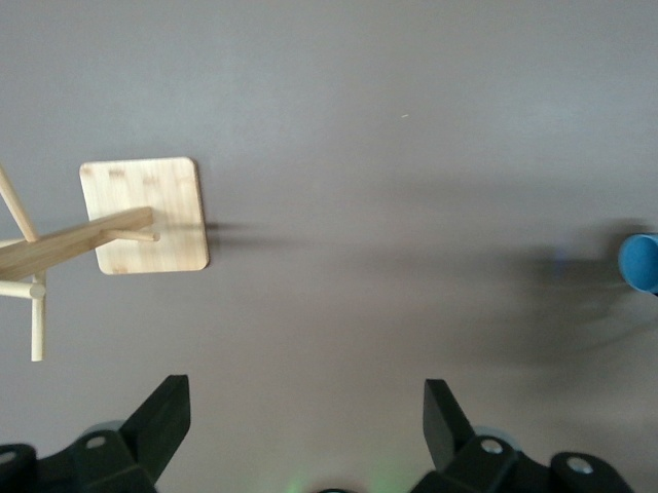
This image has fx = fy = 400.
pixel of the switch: Not found.
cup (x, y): (638, 262)
